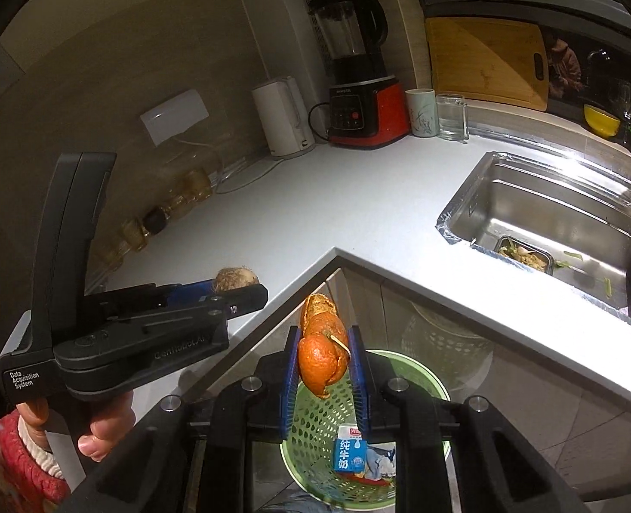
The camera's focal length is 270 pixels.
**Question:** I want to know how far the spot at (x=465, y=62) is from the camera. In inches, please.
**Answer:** Along the camera's viewing axis, the spot at (x=465, y=62) is 22.2 inches out.

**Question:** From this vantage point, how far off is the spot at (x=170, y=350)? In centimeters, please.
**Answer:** The spot at (x=170, y=350) sits 9.2 centimeters from the camera.

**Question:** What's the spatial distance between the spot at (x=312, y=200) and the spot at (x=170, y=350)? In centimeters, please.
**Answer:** The straight-line distance between the spot at (x=312, y=200) and the spot at (x=170, y=350) is 46.8 centimeters.

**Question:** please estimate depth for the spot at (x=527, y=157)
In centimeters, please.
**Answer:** The z-distance from the camera to the spot at (x=527, y=157) is 46.3 centimeters.

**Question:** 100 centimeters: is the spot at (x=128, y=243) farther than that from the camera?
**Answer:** No

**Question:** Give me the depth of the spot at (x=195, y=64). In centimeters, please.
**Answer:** The depth of the spot at (x=195, y=64) is 59.7 centimeters.

